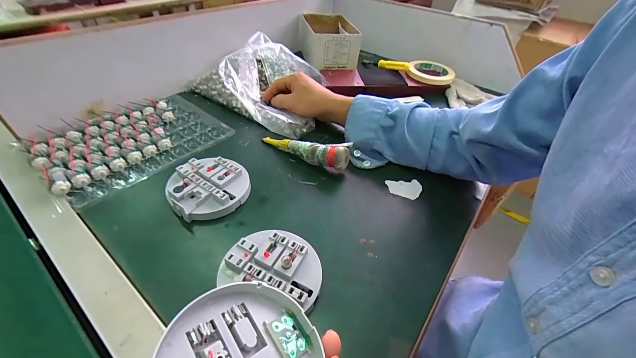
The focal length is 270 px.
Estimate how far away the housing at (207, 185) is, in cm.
35.8
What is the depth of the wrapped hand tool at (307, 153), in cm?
42.1
